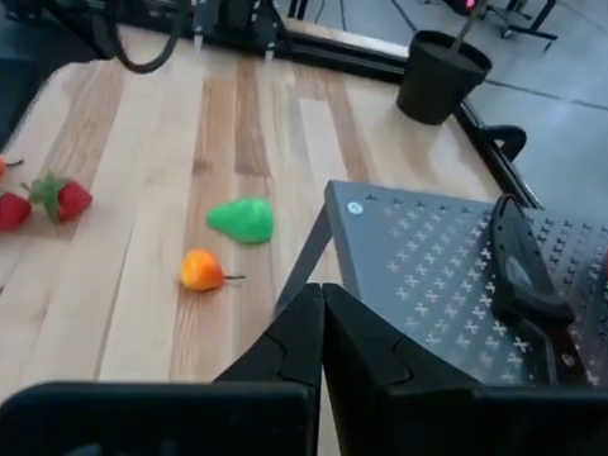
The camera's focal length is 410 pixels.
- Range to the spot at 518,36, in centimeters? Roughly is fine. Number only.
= 444
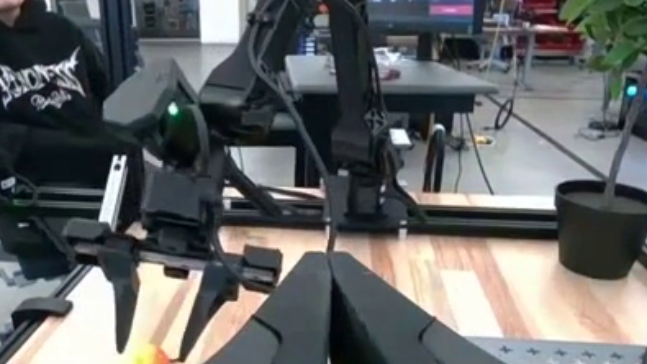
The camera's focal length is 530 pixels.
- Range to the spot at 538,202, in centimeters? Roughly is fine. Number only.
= 91
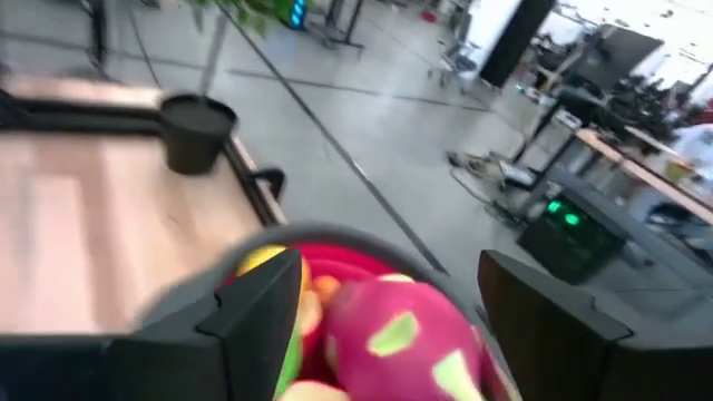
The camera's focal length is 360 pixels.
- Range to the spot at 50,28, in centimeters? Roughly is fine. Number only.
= 253
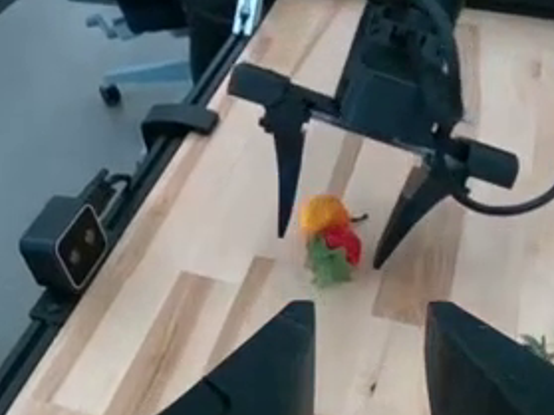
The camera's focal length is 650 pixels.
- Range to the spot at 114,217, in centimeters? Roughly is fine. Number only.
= 47
